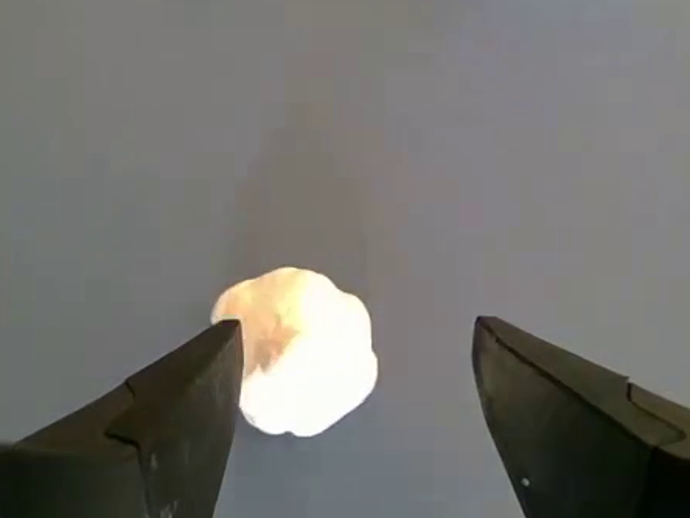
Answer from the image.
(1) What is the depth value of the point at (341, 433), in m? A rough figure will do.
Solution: ~0.19 meters
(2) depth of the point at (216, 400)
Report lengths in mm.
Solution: ~82 millimeters
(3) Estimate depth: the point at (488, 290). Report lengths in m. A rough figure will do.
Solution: ~0.22 meters
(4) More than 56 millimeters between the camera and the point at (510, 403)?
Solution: yes
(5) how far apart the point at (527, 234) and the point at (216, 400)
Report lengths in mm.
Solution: ~181 millimeters
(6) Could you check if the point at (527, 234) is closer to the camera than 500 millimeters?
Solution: yes
